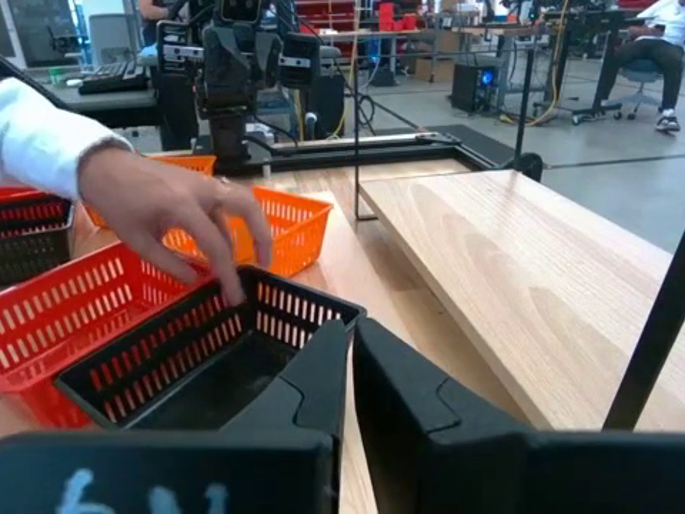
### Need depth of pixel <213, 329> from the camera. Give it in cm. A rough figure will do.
35 centimeters

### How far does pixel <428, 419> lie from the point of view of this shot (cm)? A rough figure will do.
6 centimeters

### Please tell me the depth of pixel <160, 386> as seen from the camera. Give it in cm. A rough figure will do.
31 centimeters

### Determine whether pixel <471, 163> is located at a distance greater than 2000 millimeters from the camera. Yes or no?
no

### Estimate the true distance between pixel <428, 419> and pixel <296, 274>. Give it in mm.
416 millimeters

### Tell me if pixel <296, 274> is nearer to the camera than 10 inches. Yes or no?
no

